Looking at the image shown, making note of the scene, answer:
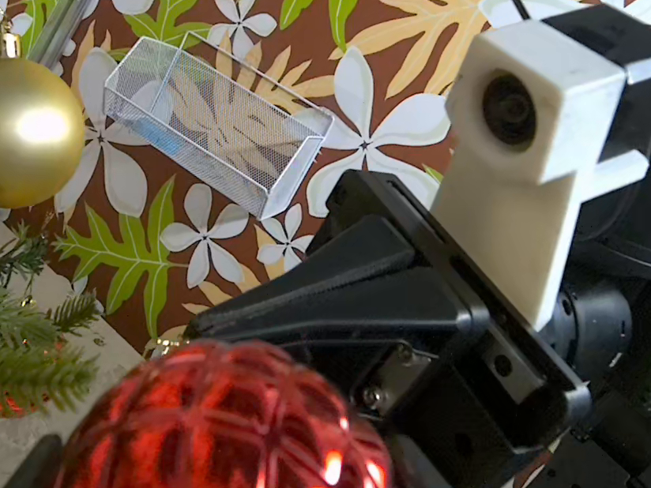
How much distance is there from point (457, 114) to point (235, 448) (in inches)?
4.78

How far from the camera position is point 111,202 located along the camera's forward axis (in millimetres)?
811

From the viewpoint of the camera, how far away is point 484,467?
0.183 m

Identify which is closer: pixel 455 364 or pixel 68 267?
pixel 455 364

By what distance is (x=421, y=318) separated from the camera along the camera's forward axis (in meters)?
0.168

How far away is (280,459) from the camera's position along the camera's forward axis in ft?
0.224

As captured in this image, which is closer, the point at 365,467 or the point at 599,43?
the point at 365,467

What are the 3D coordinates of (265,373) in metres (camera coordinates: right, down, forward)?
(-0.009, 0.017, 0.077)

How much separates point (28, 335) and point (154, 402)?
0.482ft

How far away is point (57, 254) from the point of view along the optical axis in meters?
0.836

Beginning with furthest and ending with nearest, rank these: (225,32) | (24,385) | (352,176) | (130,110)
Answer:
(225,32) > (130,110) > (352,176) > (24,385)

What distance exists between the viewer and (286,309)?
159 mm

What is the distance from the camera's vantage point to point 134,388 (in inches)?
2.95

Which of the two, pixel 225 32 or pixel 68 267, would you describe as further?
pixel 68 267

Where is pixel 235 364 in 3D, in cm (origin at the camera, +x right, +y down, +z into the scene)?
(-1.3, 1.6, 7.8)

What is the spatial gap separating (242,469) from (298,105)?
28.08 inches

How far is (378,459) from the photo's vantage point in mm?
79

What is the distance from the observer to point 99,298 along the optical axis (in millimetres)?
836

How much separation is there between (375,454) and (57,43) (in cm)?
88.6

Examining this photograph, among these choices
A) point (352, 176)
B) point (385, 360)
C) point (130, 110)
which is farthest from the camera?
point (130, 110)

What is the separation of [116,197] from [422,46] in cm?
50.3

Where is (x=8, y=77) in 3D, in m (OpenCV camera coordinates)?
(-0.119, -0.058, 0.176)

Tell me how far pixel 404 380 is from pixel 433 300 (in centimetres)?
2.8
